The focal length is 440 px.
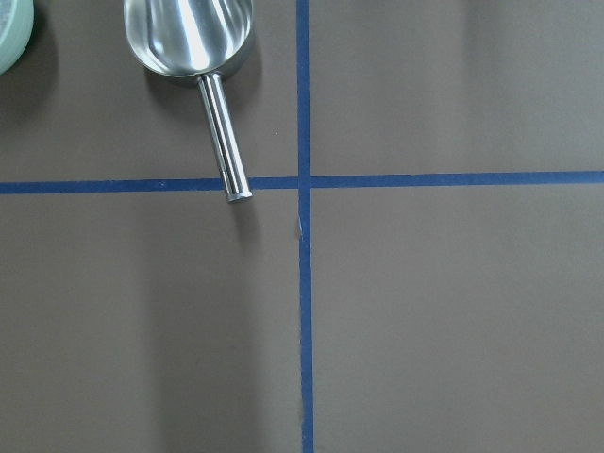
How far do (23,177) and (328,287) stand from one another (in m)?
0.274

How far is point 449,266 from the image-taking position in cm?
36.3

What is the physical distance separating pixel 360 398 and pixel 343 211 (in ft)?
0.518

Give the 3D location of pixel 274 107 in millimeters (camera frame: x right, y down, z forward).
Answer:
(-24, -98, 362)

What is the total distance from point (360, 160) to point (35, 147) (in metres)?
0.273

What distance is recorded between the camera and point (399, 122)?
361mm

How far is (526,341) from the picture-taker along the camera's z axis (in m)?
0.364

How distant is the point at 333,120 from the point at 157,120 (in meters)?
0.147

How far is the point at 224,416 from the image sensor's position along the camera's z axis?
37.0cm

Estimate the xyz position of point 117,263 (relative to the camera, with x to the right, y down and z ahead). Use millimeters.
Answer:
(-156, 33, 368)

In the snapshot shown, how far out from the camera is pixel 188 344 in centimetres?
36.9

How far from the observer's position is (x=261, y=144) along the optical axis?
363 millimetres

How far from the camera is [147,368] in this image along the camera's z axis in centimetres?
37.0

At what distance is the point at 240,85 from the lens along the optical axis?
36.2cm

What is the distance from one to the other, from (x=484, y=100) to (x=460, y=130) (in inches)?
1.25

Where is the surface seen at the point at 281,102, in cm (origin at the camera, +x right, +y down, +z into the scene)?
(-1.8, -10.2, 36.2)

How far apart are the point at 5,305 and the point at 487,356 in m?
0.410

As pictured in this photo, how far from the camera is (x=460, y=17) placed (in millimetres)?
358
